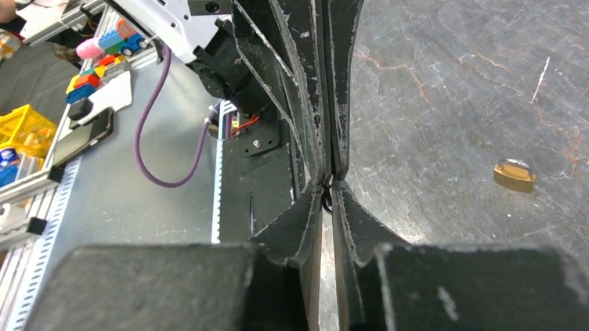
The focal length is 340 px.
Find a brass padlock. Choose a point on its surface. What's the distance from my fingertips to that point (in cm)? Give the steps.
Where the fingertips would meet: at (327, 183), depth ~ 14.9 cm
Brass padlock: at (513, 172), depth ~ 34.6 cm
Ahead = object depth - fingertip depth = 34.6 - 14.9 = 19.7 cm
Right of the fingertips ~ 18.9 cm
Down from the fingertips ~ 1.2 cm
Distance = sqrt(ahead**2 + right**2 + down**2) = sqrt(19.7**2 + 18.9**2 + 1.2**2) = 27.3 cm
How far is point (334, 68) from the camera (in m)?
0.11
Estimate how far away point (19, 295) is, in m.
0.56
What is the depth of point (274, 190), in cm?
46.3
